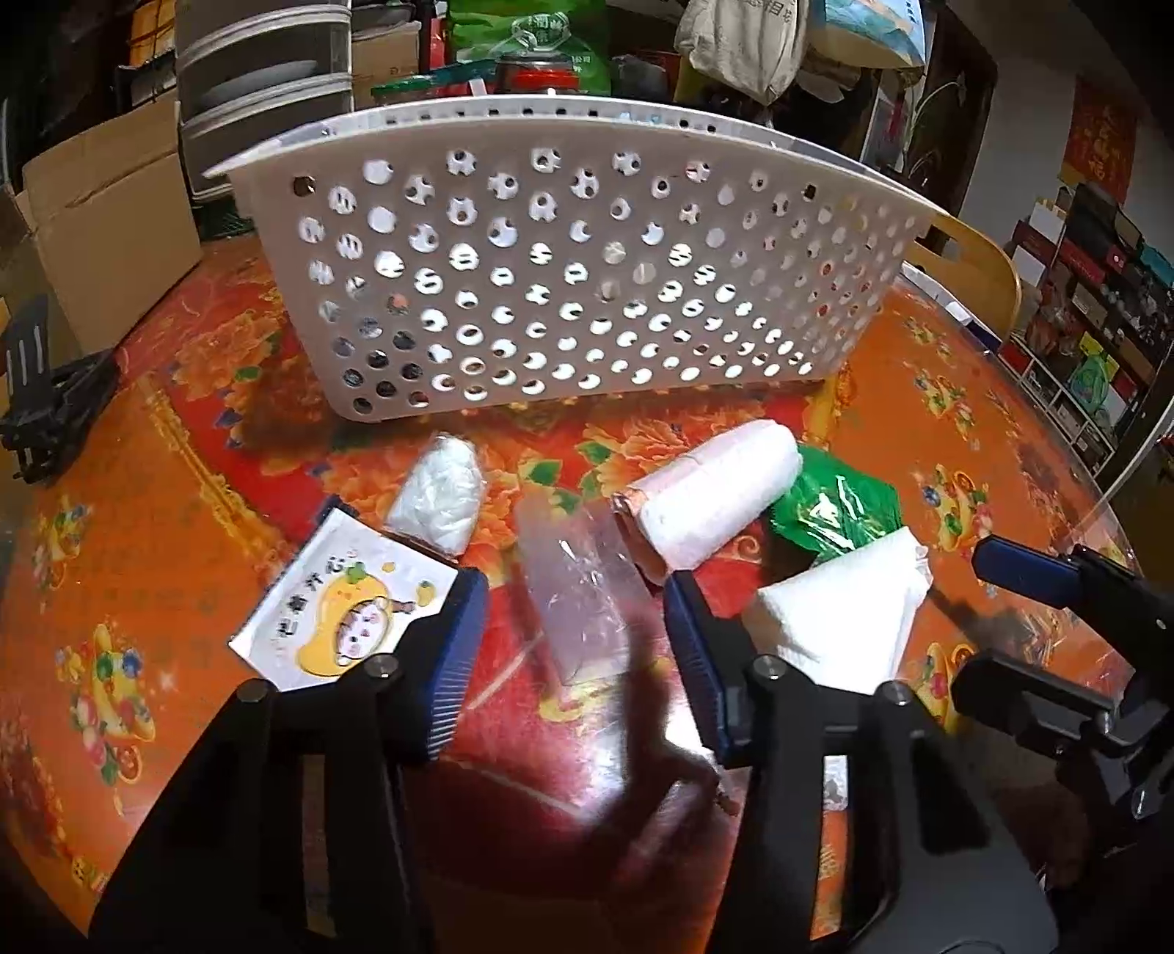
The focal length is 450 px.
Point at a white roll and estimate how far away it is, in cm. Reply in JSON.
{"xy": [711, 506], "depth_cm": 15.1}
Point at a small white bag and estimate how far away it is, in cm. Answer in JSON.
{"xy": [440, 494], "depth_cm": 15.4}
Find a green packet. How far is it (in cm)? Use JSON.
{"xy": [836, 506], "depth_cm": 17.0}
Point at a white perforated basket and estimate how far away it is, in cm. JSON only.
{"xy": [558, 294], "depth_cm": 16.1}
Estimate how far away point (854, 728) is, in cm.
6.2
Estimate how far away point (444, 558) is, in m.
0.161
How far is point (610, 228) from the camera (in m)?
0.141
